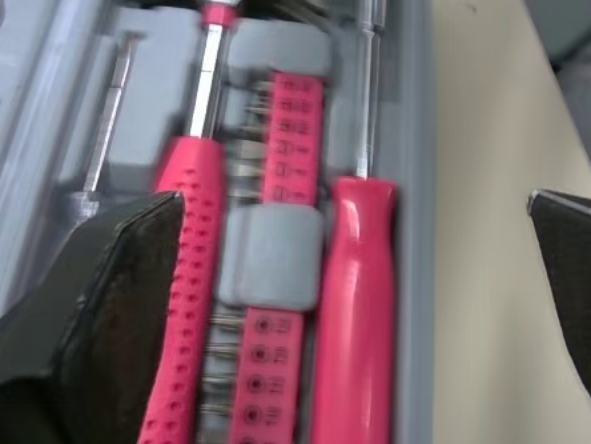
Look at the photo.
The camera is separated from the spot at <59, 224> by 14.6cm.
Looking through the camera, the spot at <28, 95> is about 15.2cm away.
Along the camera's viewing axis, the spot at <217, 263> is 14.2cm out.
